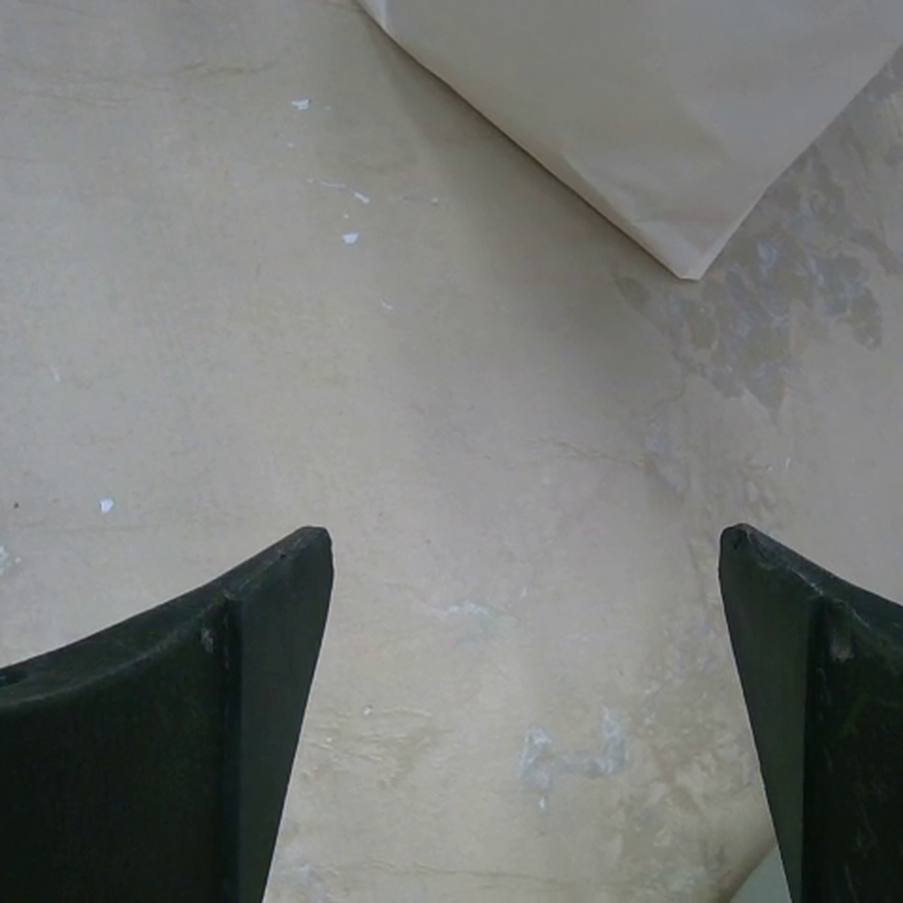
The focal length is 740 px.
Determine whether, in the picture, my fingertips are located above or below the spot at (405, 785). In the picture, the fingertips are above the spot at (405, 785).
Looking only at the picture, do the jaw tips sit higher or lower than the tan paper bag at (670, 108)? The jaw tips are lower in the picture.
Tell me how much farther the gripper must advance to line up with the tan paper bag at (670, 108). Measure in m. Something like 0.21 m.
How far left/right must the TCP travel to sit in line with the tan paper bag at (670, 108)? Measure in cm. Around 6 cm to the right.
